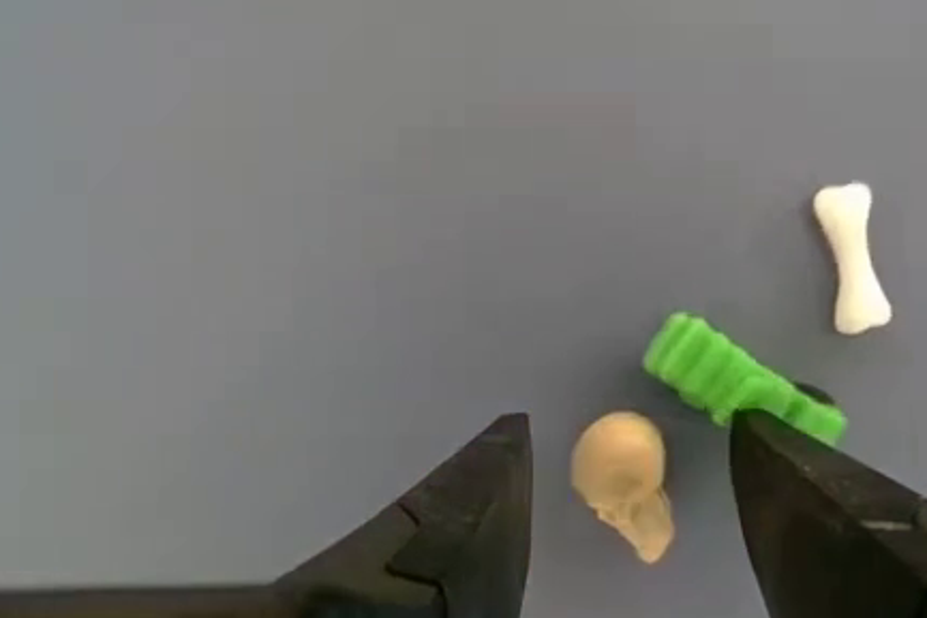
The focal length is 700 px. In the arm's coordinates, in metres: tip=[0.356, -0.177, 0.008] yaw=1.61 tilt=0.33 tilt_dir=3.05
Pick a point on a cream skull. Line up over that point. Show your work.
Cream skull: at (626, 482)
Where the gripper would land: (630, 452)
Error right in the image ≈ -0.001 m
Error up in the image ≈ -0.005 m
Image right, in the arm's axes = (cos(yaw), sin(yaw)) = (cos(1.61), sin(1.61)) = (-0.039, 0.999)
Image up, in the arm's axes = (-sin(yaw), cos(yaw)) = (-0.999, -0.039)
Move = error right × image right + error up × image up = -0.001 × (-0.039, 0.999) + (-0.005) × (-0.999, -0.039) = (0.005, -0.001) m
Target = tip + move = (0.356, -0.177) + (0.005, -0.001) = (0.361, -0.178) m
Distance to move = √(0.005² + (-0.001)²) = 0.005 m
Lined up before the move (within 0.02 m)? 0.005 < 0.02, so yes
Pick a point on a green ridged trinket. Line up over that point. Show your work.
Green ridged trinket: at (728, 375)
Where the gripper would land: (630, 452)
Error right in the image ≈ 0.015 m
Error up in the image ≈ 0.012 m
Image right, in the arm's axes = (cos(yaw), sin(yaw)) = (cos(1.61), sin(1.61)) = (-0.039, 0.999)
Image up, in the arm's axes = (-sin(yaw), cos(yaw)) = (-0.999, -0.039)
Move = error right × image right + error up × image up = 0.015 × (-0.039, 0.999) + 0.012 × (-0.999, -0.039) = (-0.013, 0.015) m
Target = tip + move = (0.356, -0.177) + (-0.013, 0.015) = (0.343, -0.162) m
Distance to move = √((-0.013)² + 0.015²) = 0.01985 m
Lined up before the move (within 0.02 m)? 0.01985 < 0.02, so yes
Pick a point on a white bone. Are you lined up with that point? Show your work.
White bone: at (853, 259)
Where the gripper would land: (630, 452)
Error right in the image ≈ 0.039 m
Error up in the image ≈ 0.030 m
Image right, in the arm's axes = (cos(yaw), sin(yaw)) = (cos(1.61), sin(1.61)) = (-0.039, 0.999)
Image up, in the arm's axes = (-sin(yaw), cos(yaw)) = (-0.999, -0.039)
Move = error right × image right + error up × image up = 0.039 × (-0.039, 0.999) + 0.030 × (-0.999, -0.039) = (-0.031, 0.038) m
Target = tip + move = (0.356, -0.177) + (-0.031, 0.038) = (0.325, -0.139) m
Distance to move = √((-0.031)² + 0.038²) = 0.049 m
Lined up (within 0.02 m)? 0.049 ≥ 0.02, so no
